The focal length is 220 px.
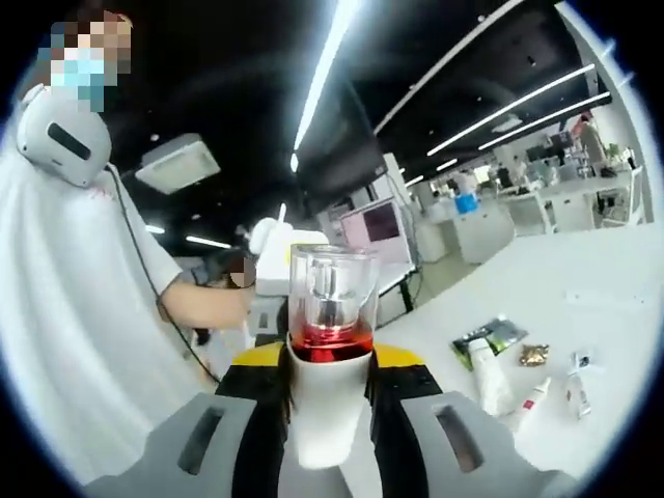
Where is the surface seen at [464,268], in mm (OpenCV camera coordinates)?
(1844, 254, 2586)

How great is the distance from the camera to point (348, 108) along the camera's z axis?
542 millimetres

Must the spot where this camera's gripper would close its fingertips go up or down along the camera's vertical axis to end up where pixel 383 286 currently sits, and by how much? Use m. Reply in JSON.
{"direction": "down", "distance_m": 0.055}

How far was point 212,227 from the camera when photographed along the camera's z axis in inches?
187.80

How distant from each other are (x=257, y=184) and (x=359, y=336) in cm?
425.3

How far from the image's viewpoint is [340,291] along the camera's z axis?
91 millimetres

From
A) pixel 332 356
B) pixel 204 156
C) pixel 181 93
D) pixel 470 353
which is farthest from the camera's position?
pixel 204 156

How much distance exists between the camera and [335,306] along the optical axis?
3.55 inches

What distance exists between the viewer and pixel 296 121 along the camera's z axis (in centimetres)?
261.3

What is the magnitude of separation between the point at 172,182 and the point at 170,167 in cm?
38.0

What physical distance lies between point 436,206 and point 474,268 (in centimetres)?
122.0

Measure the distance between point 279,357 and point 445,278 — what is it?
115.82 inches

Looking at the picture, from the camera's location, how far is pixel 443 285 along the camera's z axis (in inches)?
93.74

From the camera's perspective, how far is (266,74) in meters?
1.636

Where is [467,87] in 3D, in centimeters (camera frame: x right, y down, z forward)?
(224.7, -262.8, 229.1)

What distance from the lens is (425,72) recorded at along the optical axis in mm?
1978

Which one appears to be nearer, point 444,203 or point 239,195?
point 444,203

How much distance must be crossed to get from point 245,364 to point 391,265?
70.5 centimetres

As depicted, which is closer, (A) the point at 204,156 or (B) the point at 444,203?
(A) the point at 204,156

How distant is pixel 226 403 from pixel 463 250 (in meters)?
3.252

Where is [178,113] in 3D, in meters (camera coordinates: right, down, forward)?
(-1.584, -1.439, 1.586)

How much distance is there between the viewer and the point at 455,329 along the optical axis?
0.459 meters

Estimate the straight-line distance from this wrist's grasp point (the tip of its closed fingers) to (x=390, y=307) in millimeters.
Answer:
2228

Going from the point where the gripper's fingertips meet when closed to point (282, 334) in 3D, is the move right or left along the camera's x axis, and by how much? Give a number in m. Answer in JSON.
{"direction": "left", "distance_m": 0.047}

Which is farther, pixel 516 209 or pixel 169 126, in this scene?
pixel 169 126

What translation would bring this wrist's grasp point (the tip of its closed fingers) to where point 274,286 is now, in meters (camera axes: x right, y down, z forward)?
(-0.061, -0.021, 0.069)

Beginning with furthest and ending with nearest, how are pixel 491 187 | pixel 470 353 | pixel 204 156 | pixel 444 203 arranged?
pixel 491 187 → pixel 444 203 → pixel 204 156 → pixel 470 353
